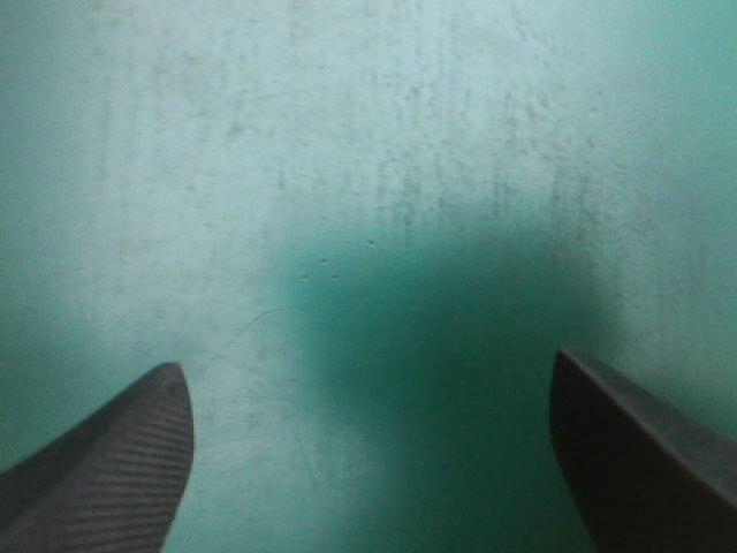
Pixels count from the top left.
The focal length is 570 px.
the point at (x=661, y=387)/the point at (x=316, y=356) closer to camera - the point at (x=316, y=356)
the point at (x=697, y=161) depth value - 17.9 inches
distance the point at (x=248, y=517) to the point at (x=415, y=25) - 10.7 inches
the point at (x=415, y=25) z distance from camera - 13.0 inches
